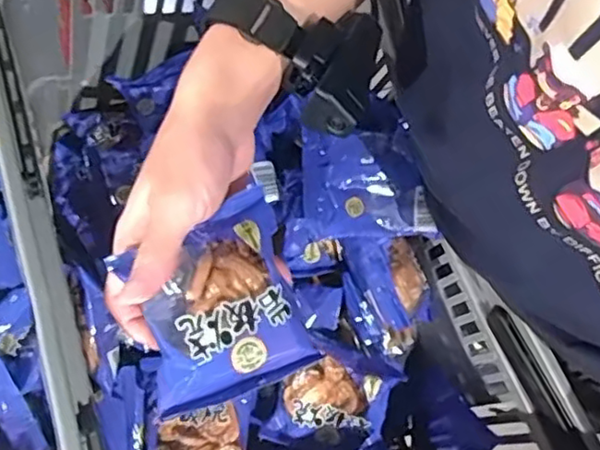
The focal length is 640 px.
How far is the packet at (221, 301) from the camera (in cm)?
33.1
